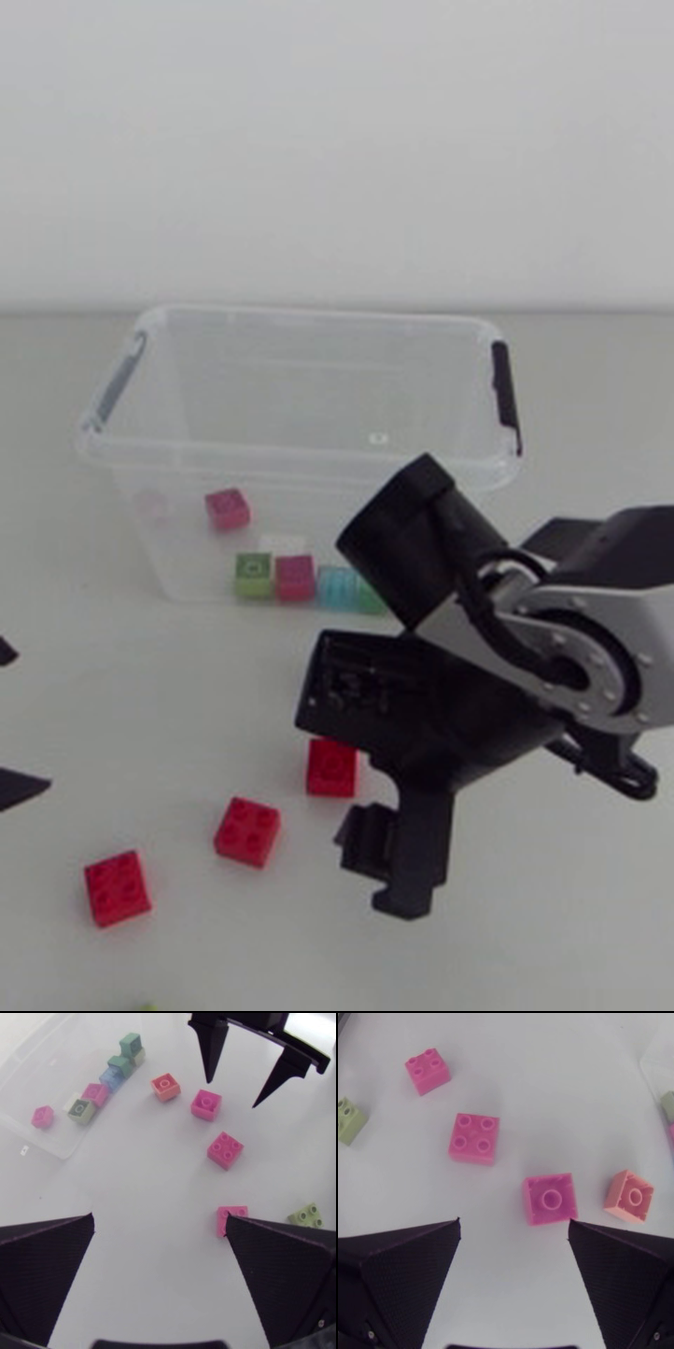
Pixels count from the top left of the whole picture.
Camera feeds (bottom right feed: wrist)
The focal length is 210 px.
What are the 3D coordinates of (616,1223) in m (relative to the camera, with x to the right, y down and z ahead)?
(0.089, 0.036, 0.154)

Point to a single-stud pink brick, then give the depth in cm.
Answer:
(548, 1198), 13.7 cm

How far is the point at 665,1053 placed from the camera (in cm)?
20.4

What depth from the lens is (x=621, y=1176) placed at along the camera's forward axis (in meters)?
0.146

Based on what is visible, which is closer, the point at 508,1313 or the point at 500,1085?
the point at 508,1313

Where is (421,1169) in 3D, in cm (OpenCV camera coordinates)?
(-6.5, -0.8, 15.5)

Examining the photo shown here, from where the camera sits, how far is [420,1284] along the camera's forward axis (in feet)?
0.228

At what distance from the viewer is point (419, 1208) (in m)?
0.149

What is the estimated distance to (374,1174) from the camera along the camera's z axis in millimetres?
152

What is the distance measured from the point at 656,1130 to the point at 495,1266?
7.89 inches

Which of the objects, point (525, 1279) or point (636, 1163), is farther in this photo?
point (636, 1163)

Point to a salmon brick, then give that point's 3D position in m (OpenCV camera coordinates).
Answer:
(629, 1195), at (0.091, 0.012, 0.138)

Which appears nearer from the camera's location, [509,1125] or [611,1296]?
[611,1296]

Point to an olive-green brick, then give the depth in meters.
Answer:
(345, 1118), 0.138 meters

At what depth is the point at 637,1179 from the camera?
0.139m

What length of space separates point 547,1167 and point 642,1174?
92mm

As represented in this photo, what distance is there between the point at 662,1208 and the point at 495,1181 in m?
0.156

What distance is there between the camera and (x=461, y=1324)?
13.4 cm

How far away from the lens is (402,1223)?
0.146 meters

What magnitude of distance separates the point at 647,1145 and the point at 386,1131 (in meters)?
0.239
